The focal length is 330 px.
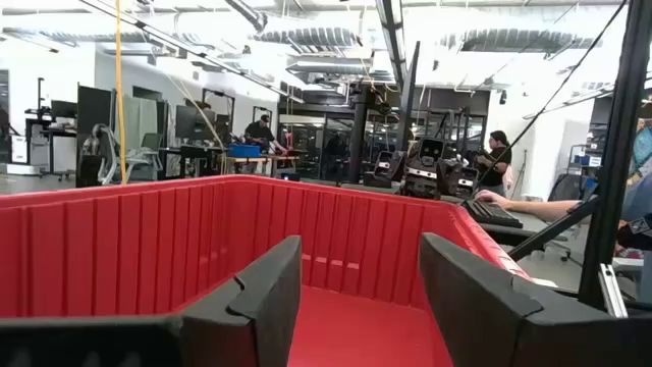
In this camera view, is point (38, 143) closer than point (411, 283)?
No

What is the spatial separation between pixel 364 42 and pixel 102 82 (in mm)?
4303

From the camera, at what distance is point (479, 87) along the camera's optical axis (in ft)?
17.722

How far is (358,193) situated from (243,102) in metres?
5.814

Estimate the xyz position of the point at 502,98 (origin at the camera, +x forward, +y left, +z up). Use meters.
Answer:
(5.330, -2.835, 1.440)

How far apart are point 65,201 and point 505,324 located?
375mm

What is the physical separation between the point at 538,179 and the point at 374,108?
4822 mm

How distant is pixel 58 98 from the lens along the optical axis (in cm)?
532.3

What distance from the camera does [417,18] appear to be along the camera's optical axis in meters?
3.881

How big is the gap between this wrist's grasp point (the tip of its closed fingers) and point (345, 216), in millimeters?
529

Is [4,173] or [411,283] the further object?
[4,173]

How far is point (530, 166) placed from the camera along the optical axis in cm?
519.2

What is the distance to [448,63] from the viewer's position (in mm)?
4882

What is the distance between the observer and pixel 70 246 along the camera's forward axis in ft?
1.048

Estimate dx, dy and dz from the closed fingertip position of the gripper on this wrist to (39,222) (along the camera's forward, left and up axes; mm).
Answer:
(179, 266, -13)

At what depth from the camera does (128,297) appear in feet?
1.310

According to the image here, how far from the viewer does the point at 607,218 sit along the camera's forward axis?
0.639 meters

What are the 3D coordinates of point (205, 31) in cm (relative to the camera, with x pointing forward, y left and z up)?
(463.6, 174.8, 220.5)

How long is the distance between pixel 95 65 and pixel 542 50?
652.6 centimetres

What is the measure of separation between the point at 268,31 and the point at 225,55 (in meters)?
1.335

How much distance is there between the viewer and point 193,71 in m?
5.753

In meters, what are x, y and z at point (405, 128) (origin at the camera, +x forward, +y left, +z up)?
(1.256, -0.294, 0.220)

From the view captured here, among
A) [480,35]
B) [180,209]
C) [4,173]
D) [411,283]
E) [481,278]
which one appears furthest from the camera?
[4,173]

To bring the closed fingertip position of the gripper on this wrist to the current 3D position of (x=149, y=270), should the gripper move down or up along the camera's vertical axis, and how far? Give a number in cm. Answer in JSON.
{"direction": "down", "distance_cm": 9.0}

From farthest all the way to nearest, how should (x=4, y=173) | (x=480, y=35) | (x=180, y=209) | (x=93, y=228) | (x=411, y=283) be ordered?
(x=4, y=173) > (x=480, y=35) > (x=411, y=283) > (x=180, y=209) > (x=93, y=228)

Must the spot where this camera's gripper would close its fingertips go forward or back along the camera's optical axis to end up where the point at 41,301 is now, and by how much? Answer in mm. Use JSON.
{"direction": "forward", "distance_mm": 191}

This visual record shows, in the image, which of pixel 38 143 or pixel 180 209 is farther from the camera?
pixel 38 143
